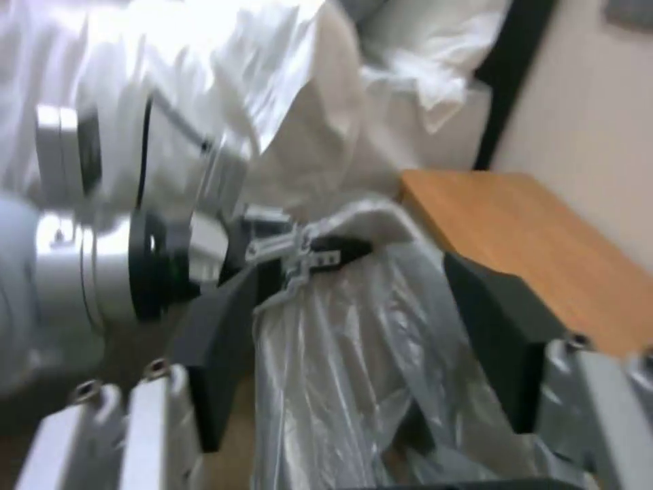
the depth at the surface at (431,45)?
That's 639 mm.
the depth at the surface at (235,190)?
That's 260 mm.
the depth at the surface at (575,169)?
That's 625 mm.
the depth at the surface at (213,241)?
That's 258 mm.
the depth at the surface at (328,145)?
That's 487 mm.
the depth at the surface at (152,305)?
That's 258 mm.
